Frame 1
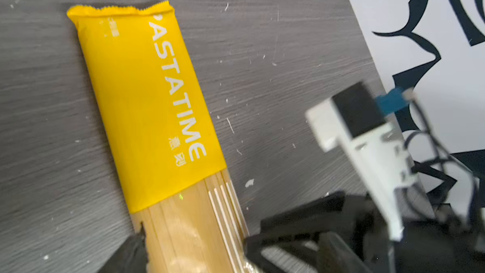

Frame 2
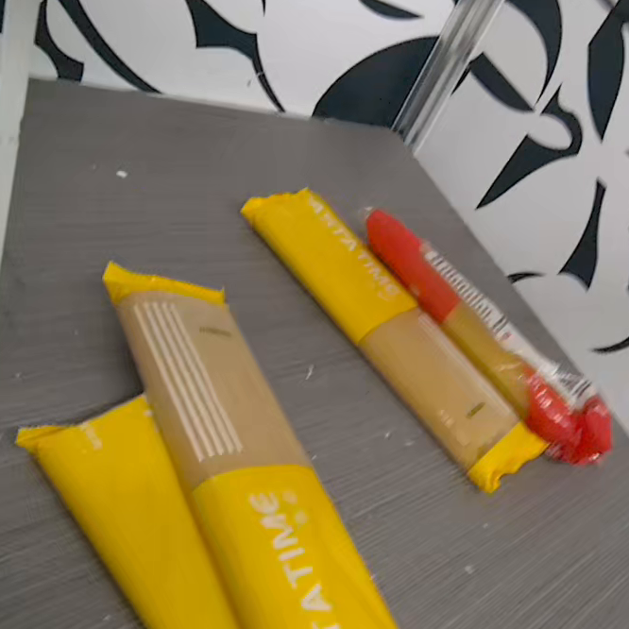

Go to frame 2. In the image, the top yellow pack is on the right.
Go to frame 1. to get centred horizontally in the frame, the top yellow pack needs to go right.
